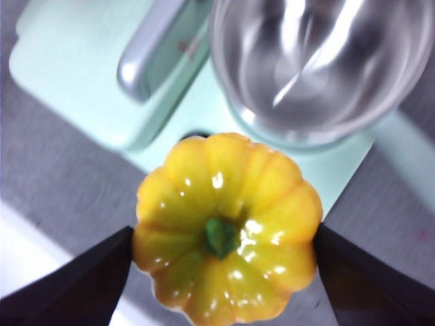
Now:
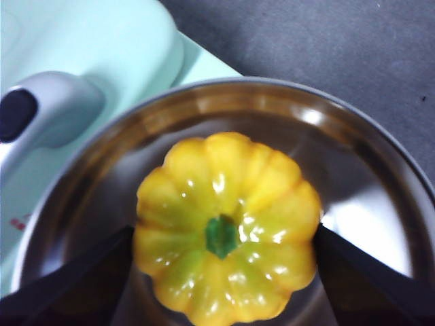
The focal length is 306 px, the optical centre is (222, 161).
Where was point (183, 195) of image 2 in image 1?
moved
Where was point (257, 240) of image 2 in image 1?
moved
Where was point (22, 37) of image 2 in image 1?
out of view
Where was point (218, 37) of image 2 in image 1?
out of view
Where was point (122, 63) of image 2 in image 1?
out of view
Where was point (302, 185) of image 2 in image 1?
moved
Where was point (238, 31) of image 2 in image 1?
out of view
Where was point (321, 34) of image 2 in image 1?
out of view
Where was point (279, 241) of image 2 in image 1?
moved
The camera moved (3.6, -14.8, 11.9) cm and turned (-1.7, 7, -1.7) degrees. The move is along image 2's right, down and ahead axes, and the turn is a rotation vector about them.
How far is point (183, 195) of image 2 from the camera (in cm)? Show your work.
In image 1: it moved, so can't triangulate
Depth ≈ 10.3 cm
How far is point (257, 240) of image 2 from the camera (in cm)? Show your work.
In image 1: it moved, so can't triangulate
Depth ≈ 10.1 cm
